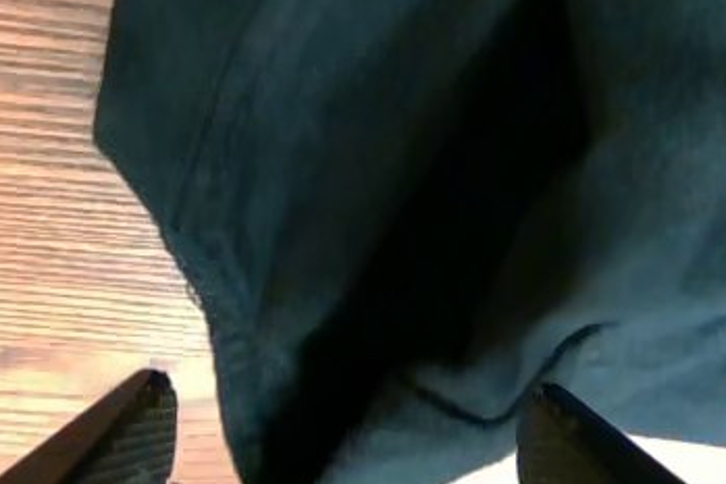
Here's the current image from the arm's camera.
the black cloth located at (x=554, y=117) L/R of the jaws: Right
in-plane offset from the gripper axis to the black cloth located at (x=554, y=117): 1.4 inches right and 1.2 inches up
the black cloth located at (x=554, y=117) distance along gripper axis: 1.3 inches
